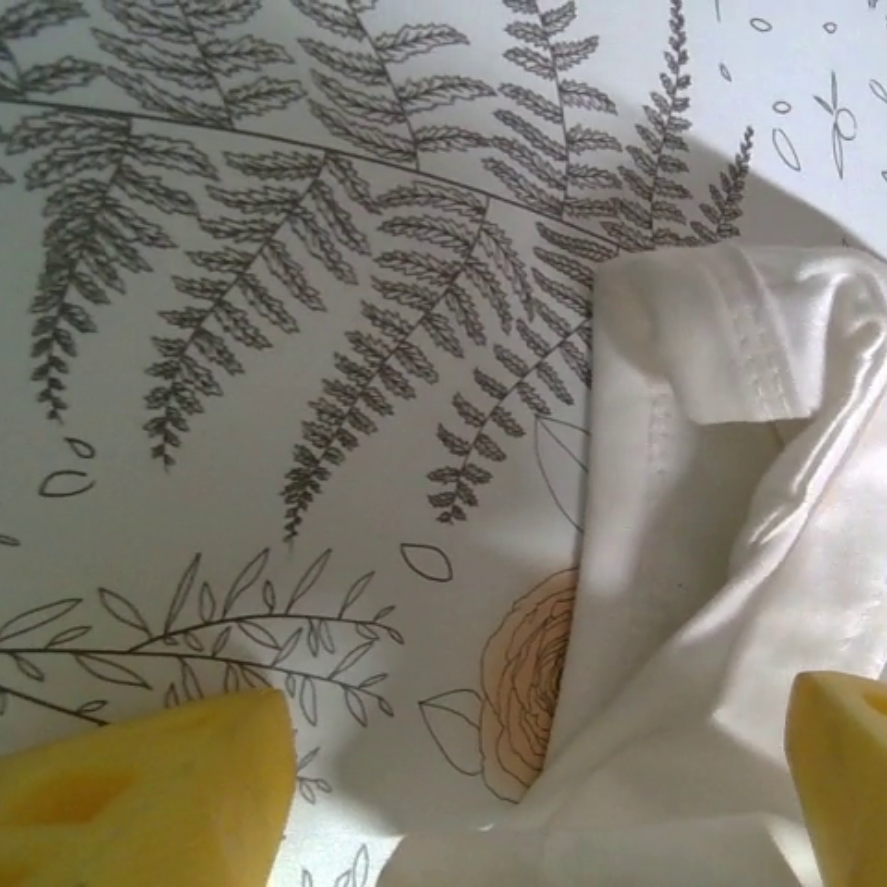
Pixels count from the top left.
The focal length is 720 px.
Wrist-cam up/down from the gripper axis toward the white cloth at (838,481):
Up.
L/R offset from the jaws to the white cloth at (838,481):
Right 50 mm.
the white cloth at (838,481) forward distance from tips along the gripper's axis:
35 mm.
